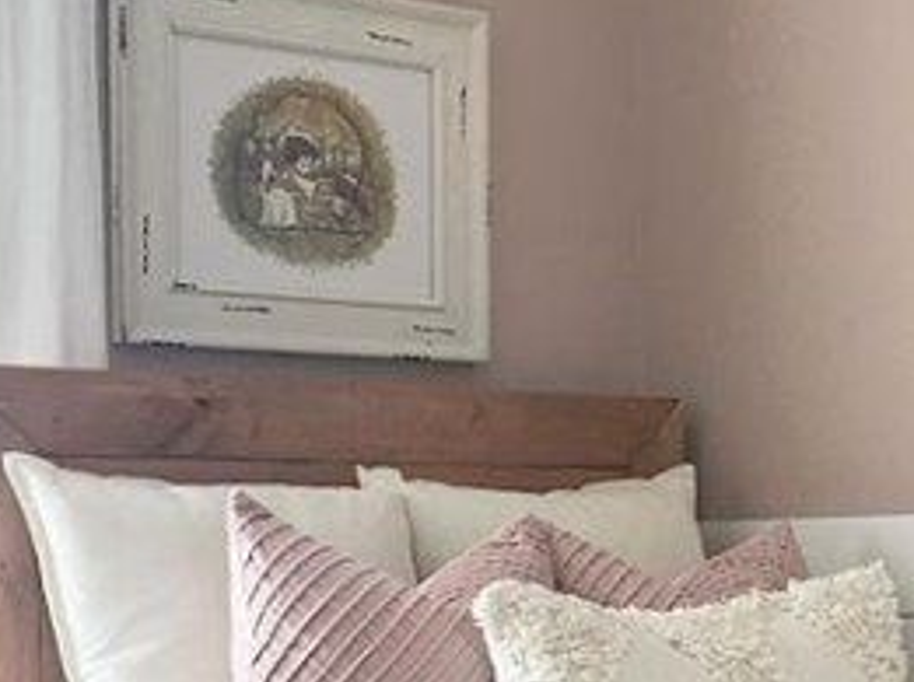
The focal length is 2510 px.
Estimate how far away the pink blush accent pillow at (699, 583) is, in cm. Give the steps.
Endpoints: (549, 567), (805, 564)
True size ≈ 27.4 cm
Size in the image = √((805 - 549)² + (567 - 564)²) = 256 px
Depth = focal length × true size / size in the image = 2510 × 27.4 / 256 = 268.6 cm
